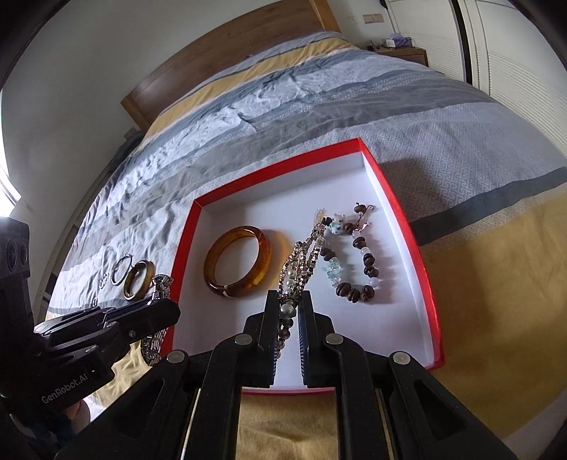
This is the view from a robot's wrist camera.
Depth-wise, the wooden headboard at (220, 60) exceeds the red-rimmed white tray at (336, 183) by 92 cm.
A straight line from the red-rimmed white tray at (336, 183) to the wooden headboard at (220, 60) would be 167 cm long.
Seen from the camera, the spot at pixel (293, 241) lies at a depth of 20 cm.
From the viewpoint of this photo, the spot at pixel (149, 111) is 136 cm away.
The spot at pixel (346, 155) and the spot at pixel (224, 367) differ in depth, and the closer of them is the spot at pixel (224, 367).
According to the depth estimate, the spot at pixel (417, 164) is 19 cm from the camera.
